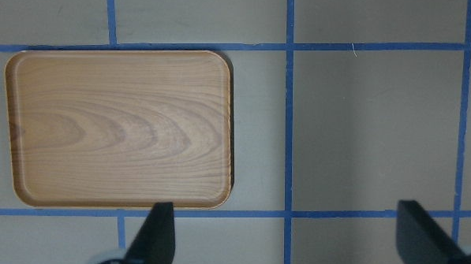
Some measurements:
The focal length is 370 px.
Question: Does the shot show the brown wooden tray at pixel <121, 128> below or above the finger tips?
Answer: Above

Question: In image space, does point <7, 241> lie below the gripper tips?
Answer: Yes

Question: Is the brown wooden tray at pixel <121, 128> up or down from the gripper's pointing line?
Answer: Down

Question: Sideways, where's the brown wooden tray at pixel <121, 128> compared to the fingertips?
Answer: 0.201 m to the left

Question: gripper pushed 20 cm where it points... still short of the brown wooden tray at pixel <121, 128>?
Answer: Yes

